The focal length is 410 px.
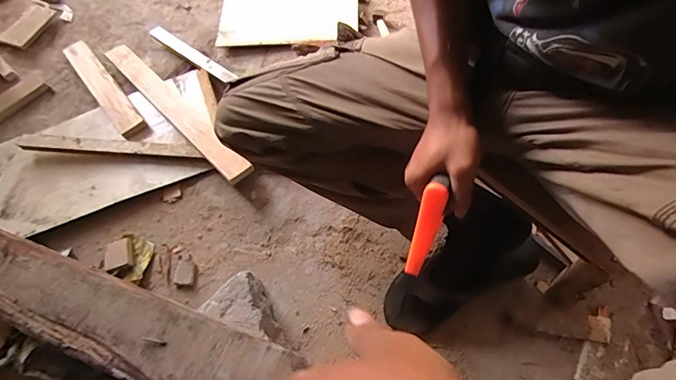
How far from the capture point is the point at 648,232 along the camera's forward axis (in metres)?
0.256

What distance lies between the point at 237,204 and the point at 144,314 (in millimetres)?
251

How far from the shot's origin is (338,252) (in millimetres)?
754

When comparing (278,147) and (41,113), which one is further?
(41,113)

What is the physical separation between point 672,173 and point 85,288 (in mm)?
771

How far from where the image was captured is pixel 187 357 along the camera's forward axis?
0.627 meters

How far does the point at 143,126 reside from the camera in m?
0.926

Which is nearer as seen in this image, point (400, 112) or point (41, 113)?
point (400, 112)

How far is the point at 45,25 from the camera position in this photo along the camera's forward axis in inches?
45.28

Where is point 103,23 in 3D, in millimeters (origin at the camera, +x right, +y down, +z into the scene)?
(-597, -434, 1156)

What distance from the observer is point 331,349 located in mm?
679

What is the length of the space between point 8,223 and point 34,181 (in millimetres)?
96

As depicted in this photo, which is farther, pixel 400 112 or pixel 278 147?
pixel 278 147

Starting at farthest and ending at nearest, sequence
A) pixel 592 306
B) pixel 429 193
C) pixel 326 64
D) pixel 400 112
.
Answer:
1. pixel 592 306
2. pixel 326 64
3. pixel 400 112
4. pixel 429 193

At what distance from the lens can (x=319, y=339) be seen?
2.260ft

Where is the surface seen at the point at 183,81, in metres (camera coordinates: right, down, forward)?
(-0.342, -0.247, 0.984)

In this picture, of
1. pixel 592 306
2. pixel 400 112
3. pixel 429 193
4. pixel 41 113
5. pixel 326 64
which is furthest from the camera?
pixel 41 113

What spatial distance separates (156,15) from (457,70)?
97.8 cm

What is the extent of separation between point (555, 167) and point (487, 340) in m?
0.389

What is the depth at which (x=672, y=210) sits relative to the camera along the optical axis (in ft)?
0.715

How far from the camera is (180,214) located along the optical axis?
0.846m

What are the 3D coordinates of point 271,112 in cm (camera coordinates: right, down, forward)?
(-8.5, -10.6, 57.2)

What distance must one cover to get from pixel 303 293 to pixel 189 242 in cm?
24.5
